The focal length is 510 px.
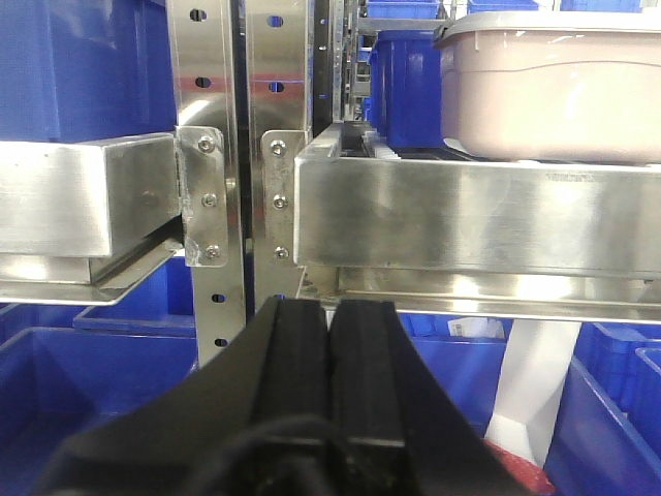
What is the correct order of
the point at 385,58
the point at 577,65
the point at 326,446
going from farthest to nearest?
the point at 385,58 → the point at 577,65 → the point at 326,446

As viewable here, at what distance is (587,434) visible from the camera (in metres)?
0.85

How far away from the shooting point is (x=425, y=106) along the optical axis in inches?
28.79

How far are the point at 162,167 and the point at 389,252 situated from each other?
192 millimetres

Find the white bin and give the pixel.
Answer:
[558,93]

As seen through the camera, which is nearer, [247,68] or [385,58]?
[247,68]

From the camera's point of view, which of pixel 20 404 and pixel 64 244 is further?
pixel 20 404

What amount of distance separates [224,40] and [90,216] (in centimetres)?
17.5

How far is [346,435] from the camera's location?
6.7cm

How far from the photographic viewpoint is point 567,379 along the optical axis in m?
0.85

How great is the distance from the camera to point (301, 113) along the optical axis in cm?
41.4

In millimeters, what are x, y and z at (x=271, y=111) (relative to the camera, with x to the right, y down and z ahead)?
(-38, -94, 413)

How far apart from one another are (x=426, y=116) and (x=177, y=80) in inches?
16.50

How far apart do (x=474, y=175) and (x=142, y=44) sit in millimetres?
471

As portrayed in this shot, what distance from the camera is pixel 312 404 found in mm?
75

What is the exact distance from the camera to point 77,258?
318mm

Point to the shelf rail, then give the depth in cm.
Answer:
(465, 217), 29.8 cm

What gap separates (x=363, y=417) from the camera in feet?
0.23

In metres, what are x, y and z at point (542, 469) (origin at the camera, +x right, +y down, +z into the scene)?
(0.367, 0.393, 0.849)
